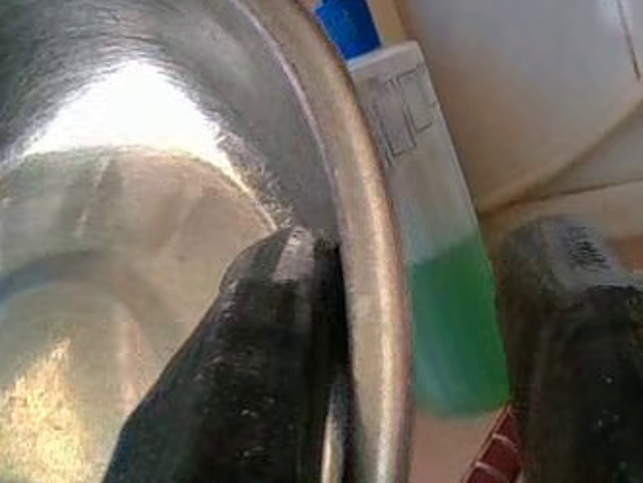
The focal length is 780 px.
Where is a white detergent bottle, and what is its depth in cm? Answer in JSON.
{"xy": [459, 355], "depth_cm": 35.4}
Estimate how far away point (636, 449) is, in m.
0.061
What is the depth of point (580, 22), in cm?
44.5
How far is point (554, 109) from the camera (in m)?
0.472
